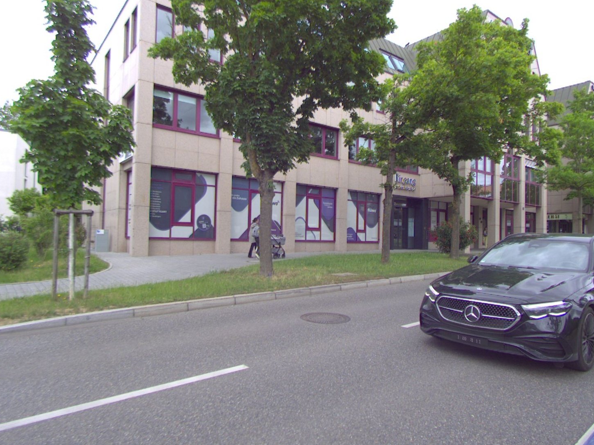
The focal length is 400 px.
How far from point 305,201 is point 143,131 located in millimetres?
9026

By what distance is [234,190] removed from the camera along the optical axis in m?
19.3

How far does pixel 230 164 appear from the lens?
18.6m

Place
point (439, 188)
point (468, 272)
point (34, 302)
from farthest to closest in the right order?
point (439, 188) → point (34, 302) → point (468, 272)

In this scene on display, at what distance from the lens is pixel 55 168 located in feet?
25.2

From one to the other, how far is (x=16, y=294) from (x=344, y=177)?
17.3 metres

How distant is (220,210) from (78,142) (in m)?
10.9

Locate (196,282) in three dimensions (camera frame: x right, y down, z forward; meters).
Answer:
(-2.36, 1.35, 9.42)

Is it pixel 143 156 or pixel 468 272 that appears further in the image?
pixel 143 156

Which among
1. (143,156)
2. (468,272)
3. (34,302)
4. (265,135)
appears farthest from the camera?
(143,156)

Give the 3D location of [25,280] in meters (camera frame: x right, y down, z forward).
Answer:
(-7.08, 1.45, 10.43)

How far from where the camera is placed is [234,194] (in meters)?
19.2

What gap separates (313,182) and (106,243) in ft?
35.1

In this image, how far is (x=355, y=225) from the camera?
949 inches

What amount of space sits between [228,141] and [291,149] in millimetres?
7984

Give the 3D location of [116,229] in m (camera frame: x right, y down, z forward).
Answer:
(-8.22, 0.29, 18.27)

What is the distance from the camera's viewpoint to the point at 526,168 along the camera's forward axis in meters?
29.7

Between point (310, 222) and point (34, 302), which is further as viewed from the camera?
point (310, 222)

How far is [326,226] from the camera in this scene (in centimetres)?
2273

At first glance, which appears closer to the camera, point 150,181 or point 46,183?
point 46,183

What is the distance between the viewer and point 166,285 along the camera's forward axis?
29.1ft

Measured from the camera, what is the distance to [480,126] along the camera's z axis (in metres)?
17.7

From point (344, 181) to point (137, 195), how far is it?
11466 mm
